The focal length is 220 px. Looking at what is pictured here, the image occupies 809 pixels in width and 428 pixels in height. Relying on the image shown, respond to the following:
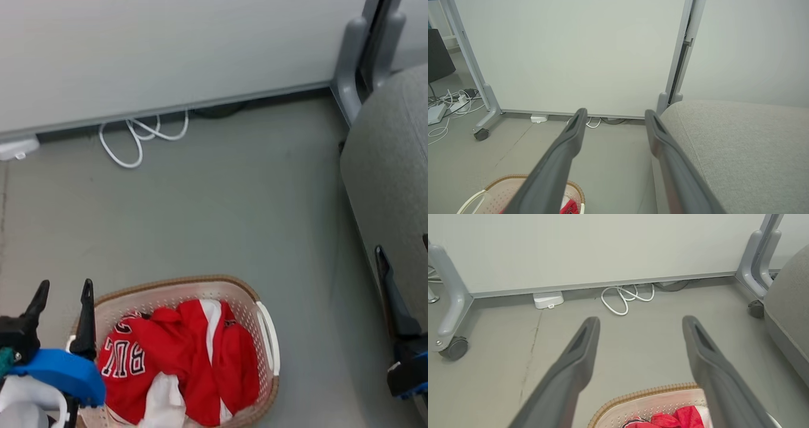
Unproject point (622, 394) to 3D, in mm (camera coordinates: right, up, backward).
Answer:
(12, -178, -545)

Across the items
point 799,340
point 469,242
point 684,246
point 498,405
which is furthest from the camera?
point 684,246

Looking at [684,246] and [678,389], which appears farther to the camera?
[684,246]

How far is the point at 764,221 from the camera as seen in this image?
63.5cm

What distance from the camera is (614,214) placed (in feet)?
1.898

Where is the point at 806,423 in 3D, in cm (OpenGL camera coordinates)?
(44.0, -24.4, -45.7)

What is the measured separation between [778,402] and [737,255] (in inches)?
19.46

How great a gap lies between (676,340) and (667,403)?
27.6 cm

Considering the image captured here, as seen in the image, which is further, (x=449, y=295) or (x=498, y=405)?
(x=449, y=295)

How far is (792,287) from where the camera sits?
46.3 cm

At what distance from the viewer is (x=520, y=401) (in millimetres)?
548

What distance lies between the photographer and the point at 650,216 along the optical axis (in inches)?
23.30

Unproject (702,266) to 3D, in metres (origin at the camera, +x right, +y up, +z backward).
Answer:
(0.302, 0.197, -0.737)

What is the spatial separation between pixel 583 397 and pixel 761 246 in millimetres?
765

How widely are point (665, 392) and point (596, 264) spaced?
457 mm

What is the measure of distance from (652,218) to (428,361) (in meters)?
0.728

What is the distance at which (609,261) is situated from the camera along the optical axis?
0.684 meters

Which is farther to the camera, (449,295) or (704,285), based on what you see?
(704,285)

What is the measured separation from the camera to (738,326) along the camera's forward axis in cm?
67.9

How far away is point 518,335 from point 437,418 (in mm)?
262

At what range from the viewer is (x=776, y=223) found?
2.095 ft

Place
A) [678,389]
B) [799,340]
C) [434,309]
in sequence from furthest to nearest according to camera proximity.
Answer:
[434,309] → [799,340] → [678,389]

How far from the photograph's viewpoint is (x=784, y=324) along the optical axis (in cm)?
49.6
